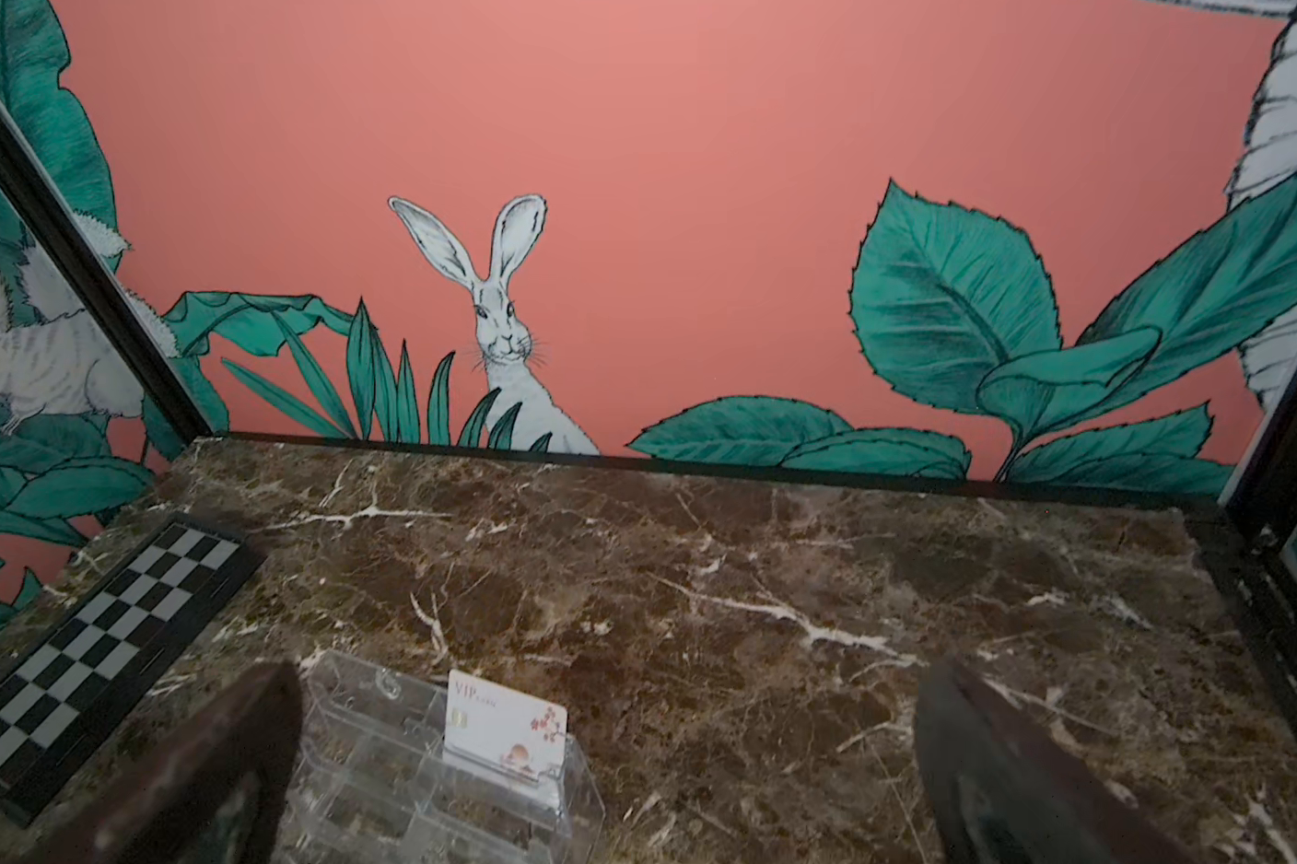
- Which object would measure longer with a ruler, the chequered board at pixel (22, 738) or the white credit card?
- The chequered board
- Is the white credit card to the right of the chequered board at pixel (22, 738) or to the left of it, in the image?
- Right
